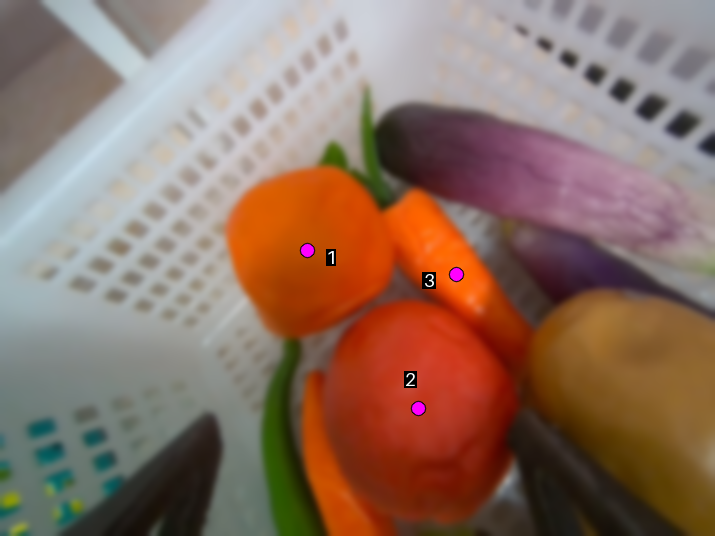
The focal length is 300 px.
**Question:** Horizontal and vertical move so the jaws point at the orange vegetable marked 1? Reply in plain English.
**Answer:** To point right at the orange vegetable marked 1, I need to shift 2.0 centimetres left and 3.8 centimetres up.

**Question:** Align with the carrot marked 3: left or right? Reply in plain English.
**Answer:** From the hand's current position, the carrot marked 3 is to the right.

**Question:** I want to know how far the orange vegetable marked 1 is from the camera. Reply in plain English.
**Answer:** In this image, the depth of the orange vegetable marked 1 is roughly 11.3 centimetres.

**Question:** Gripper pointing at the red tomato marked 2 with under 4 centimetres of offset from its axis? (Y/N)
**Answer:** Y.

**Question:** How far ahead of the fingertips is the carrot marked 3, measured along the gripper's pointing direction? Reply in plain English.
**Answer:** In the gripper's forward direction, the gap from the tips to the carrot marked 3 measures 5.7 centimetres.

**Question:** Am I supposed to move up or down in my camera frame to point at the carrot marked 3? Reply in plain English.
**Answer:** In the camera picture, the vertical way to aim at the carrot marked 3 is up.

